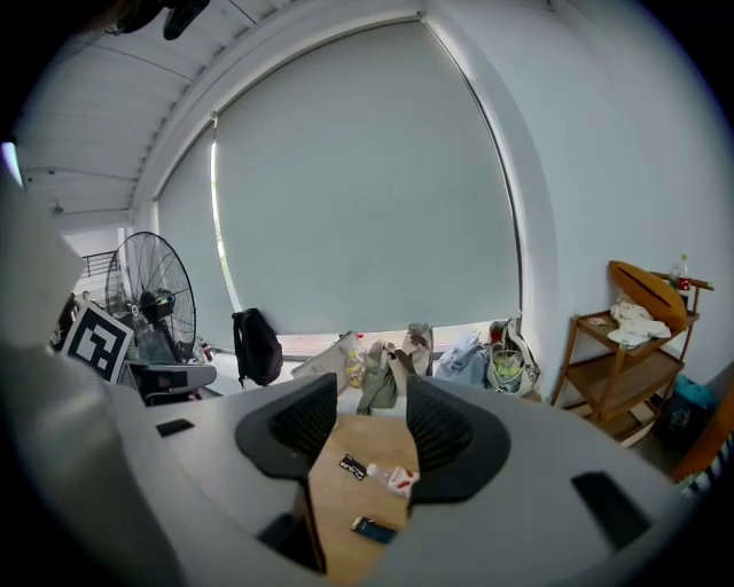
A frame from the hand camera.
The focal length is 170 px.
<question>Which is closer to where the photo was taken from, the spot at pixel <397, 396> or the spot at pixel <296, 345>?</question>
<answer>Closer: the spot at pixel <397, 396></answer>
<question>Tell me the distance from the camera to the spot at pixel <486, 297>. [inches] A rough figure will do.</question>
<answer>The camera is 27 inches from the spot at pixel <486, 297>.</answer>
<question>Taking 7.7 inches as the threshold, is the spot at pixel <404, 448> beyond it from the camera? Write 1 for yes and 0 for no.</question>
<answer>1</answer>
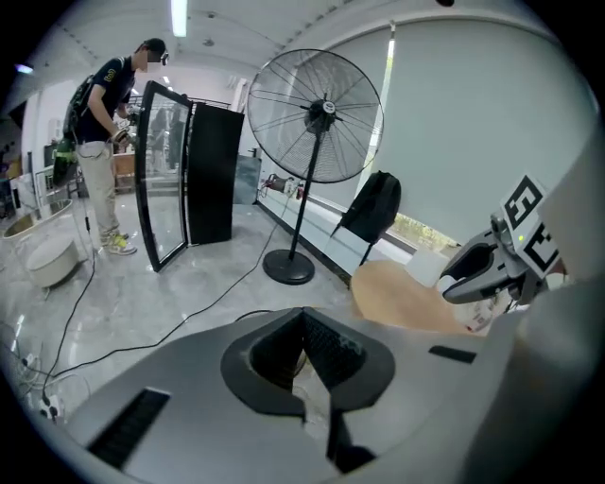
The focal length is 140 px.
<question>Which is closer to where the photo was taken from, the spot at pixel <243, 279> or the spot at pixel <341, 208>?</question>
<answer>Closer: the spot at pixel <243, 279></answer>
<question>Tell me the distance from the camera to the spot at pixel <179, 332>. [inches] A rough figure will do.</question>
<answer>The camera is 18 inches from the spot at pixel <179, 332>.</answer>
<question>Taking 2 inches as the threshold, is the spot at pixel <339, 324> beyond it from the camera? Write 1 for yes and 0 for no.</question>
<answer>1</answer>
